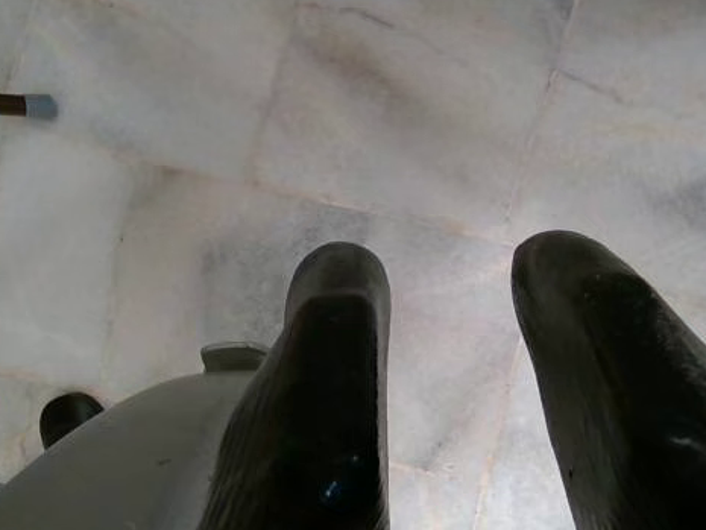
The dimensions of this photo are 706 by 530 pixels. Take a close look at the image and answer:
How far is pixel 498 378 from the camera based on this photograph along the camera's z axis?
0.644 meters

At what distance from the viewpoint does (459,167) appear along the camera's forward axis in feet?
2.117

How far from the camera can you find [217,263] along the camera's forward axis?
0.657 meters

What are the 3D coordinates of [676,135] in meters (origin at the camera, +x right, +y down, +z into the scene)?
(0.348, -0.139, 0.641)

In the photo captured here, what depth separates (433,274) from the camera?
2.103ft

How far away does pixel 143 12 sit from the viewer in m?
0.695

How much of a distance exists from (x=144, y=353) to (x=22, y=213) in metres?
0.204

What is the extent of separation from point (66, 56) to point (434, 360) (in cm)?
52.1

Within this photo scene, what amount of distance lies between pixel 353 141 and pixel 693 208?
37.2 cm

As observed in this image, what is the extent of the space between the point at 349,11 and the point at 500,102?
193 mm

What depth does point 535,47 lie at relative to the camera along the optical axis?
25.92 inches

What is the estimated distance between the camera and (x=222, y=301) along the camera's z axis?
65.0 cm

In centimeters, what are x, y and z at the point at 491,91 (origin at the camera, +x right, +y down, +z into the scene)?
(14.9, -18.6, 65.5)

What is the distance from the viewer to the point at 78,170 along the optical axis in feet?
2.235

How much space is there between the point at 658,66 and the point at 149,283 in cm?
59.3

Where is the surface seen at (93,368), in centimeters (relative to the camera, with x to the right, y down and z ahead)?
(-26.9, 10.8, 65.3)

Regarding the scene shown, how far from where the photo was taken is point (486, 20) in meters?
0.667

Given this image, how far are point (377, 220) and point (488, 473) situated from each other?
0.958 ft
